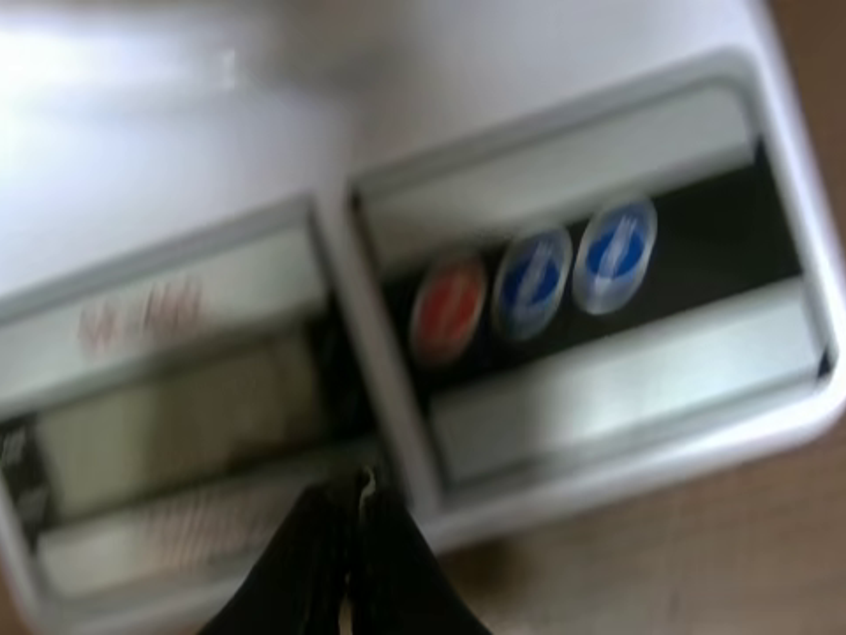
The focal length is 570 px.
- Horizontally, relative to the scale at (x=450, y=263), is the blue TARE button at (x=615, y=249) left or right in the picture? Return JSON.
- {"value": "right"}
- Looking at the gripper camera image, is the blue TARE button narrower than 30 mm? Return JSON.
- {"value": true}
